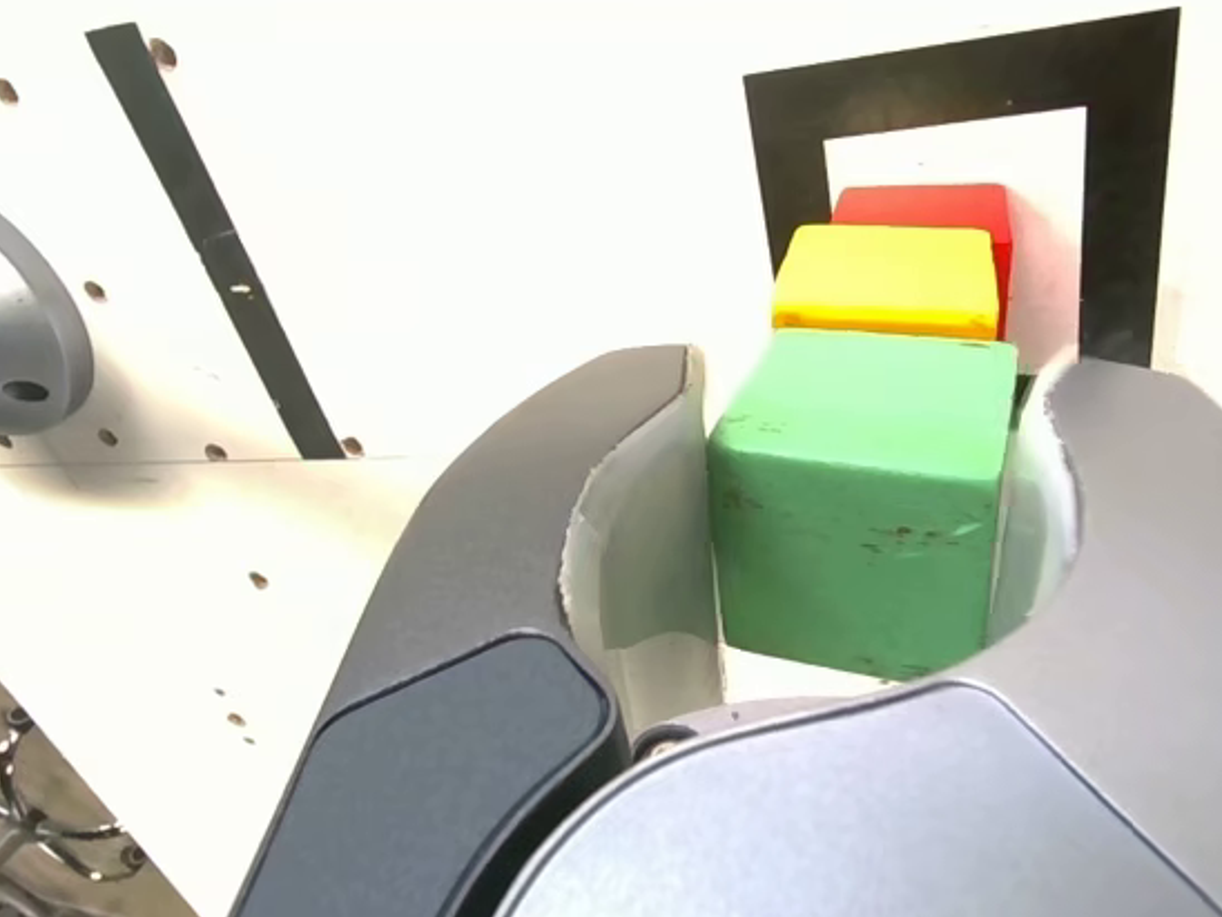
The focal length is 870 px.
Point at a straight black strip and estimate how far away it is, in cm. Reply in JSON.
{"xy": [201, 237], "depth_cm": 28.2}
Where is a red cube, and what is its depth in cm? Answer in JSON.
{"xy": [942, 208], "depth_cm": 20.7}
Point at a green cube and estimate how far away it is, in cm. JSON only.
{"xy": [857, 529], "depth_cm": 11.6}
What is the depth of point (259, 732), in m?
0.447
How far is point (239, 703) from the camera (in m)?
0.436
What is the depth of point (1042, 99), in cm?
20.3
